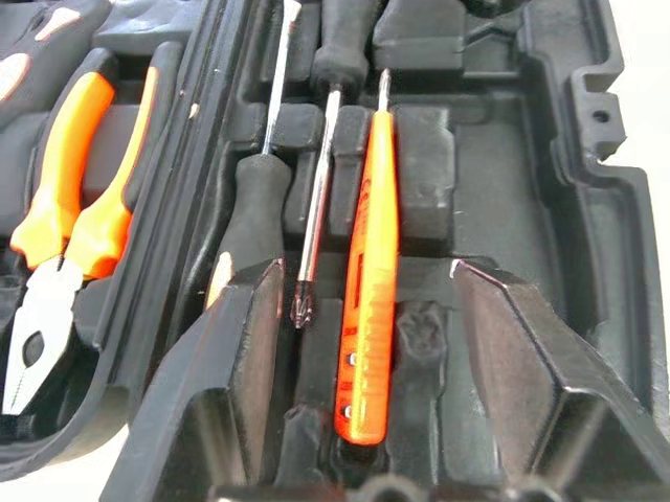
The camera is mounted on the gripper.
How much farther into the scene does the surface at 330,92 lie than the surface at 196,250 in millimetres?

22 mm, approximately.

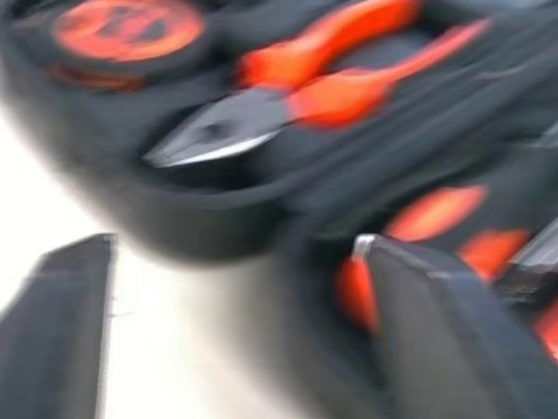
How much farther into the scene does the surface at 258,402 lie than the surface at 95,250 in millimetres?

64 mm, approximately.

